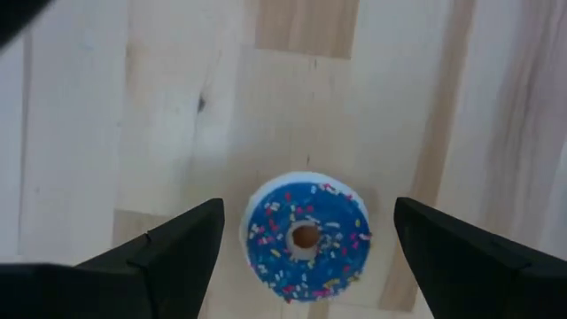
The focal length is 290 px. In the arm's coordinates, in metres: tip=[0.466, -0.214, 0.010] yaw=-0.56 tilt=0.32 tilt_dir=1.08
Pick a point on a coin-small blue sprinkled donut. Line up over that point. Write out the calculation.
Coin-small blue sprinkled donut: at (306, 236)
Where the gripper would land: (312, 212)
Error right in the image ≈ -0.002 m
Error up in the image ≈ -0.007 m
Image right, in the arm's axes = (cos(yaw), sin(yaw)) = (cos(-0.56), sin(-0.56)) = (0.847, -0.531)
Image up, in the arm's axes = (-sin(yaw), cos(yaw)) = (0.531, 0.847)
Move = error right × image right + error up × image up = -0.002 × (0.847, -0.531) + (-0.007) × (0.531, 0.847) = (-0.005, -0.005) m
Goal = tip + move = (0.466, -0.214) + (-0.005, -0.005) = (0.461, -0.219) m
Length of the move = √((-0.005)² + (-0.005)²) = 0.007 m
Lined up already (within 0.02 m)? 0.007 < 0.02, so yes
